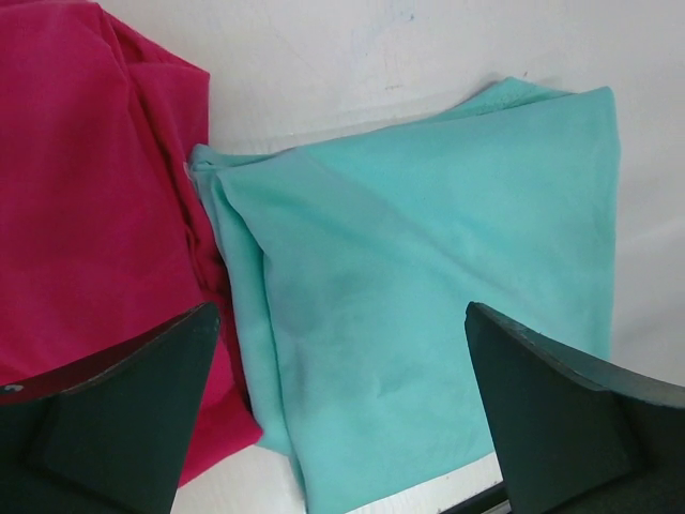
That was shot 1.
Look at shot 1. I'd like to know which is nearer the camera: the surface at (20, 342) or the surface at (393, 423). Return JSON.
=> {"estimate": "surface at (20, 342)"}
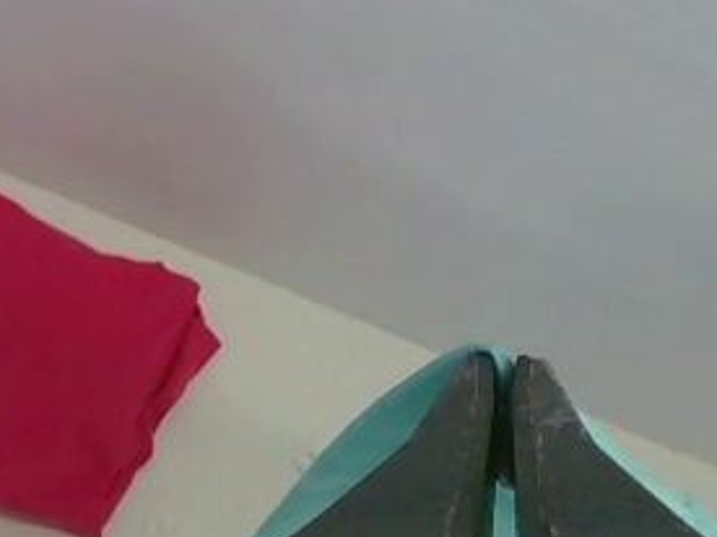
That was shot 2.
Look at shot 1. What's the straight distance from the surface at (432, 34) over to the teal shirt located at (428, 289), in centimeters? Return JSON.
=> {"estimate_cm": 14}
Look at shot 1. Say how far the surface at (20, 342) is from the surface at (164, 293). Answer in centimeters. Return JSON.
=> {"estimate_cm": 6}
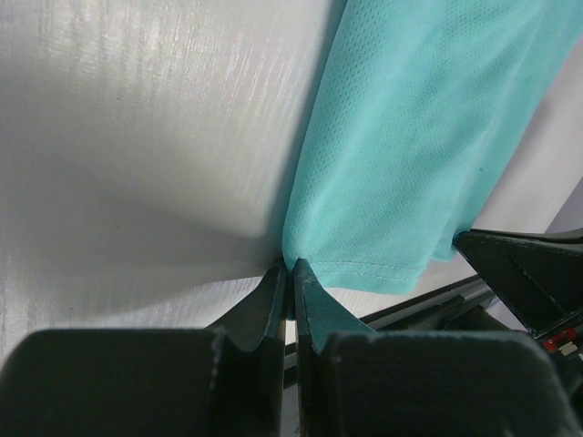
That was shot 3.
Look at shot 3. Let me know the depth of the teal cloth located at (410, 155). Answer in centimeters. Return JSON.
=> {"estimate_cm": 16}
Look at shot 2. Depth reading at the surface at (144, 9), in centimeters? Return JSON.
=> {"estimate_cm": 66}
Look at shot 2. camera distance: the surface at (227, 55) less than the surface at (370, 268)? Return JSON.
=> {"estimate": true}
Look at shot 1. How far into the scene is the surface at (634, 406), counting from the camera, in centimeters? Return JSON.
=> {"estimate_cm": 6}
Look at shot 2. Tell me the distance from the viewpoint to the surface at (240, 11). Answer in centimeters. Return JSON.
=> {"estimate_cm": 65}
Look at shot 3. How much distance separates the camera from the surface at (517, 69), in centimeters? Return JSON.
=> {"estimate_cm": 18}
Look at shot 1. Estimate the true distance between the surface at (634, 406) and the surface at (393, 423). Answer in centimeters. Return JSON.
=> {"estimate_cm": 18}
